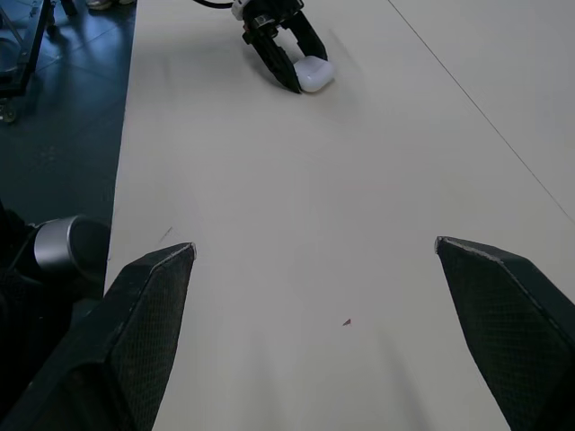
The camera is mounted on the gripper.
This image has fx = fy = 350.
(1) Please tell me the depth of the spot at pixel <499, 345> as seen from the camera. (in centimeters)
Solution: 7.5 cm
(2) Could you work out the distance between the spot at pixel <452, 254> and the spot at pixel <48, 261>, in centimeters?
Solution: 38.3 cm
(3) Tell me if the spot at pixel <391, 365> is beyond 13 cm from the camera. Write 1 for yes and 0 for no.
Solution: 1
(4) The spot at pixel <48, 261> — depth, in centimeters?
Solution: 34.8 cm
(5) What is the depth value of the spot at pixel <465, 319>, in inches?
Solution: 3.5 in
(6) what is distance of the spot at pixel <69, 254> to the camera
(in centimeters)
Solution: 34.5 cm
